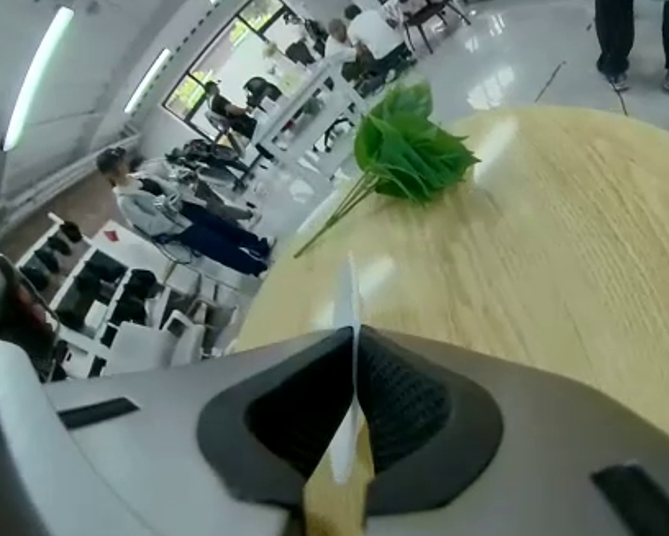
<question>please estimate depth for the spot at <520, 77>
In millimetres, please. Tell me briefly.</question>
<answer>The z-distance from the camera to the spot at <520, 77> is 916 mm.</answer>
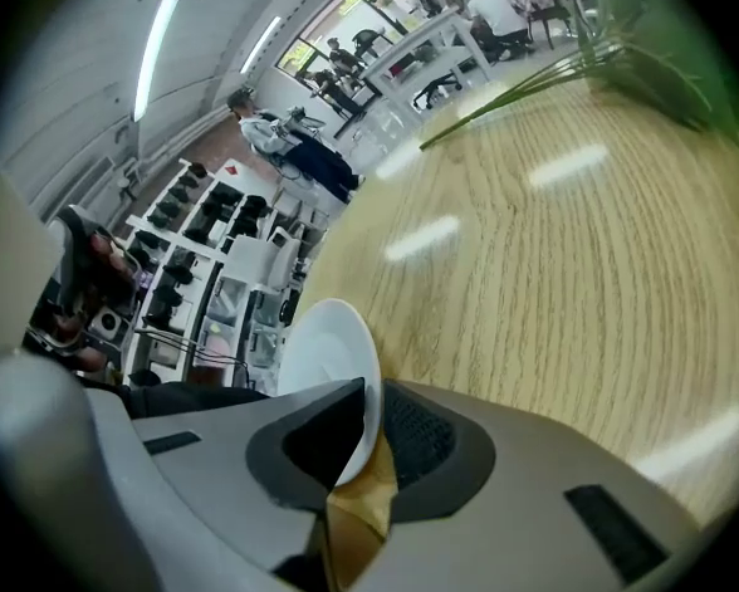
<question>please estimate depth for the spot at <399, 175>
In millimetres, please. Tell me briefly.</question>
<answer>The z-distance from the camera to the spot at <399, 175> is 178 mm.</answer>
